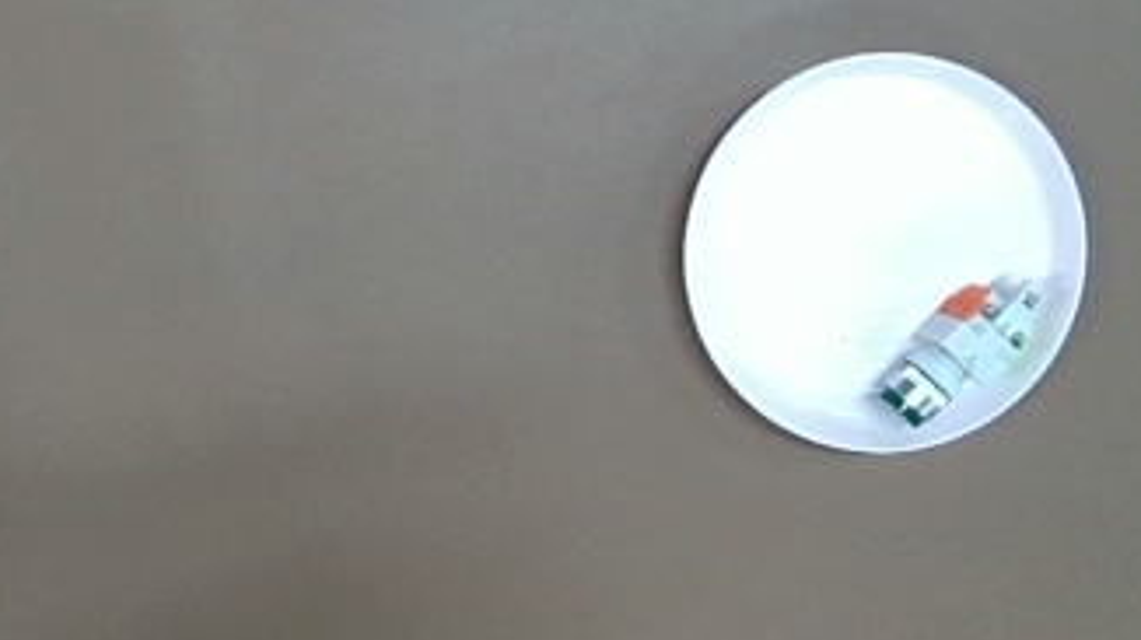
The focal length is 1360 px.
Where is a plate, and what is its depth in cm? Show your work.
Location: (880, 187)
Opposite edges: (795, 433), (975, 73)
Apparent size = √((975 - 795)² + (433 - 73)²) = 402 px
Physical size ≈ 18.7 cm
Distance = focal length · physical size / apparent size = 1360 · 18.7 / 402 = 63.3 cm
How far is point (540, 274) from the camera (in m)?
0.645
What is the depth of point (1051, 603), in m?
0.652
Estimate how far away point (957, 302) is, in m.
0.633
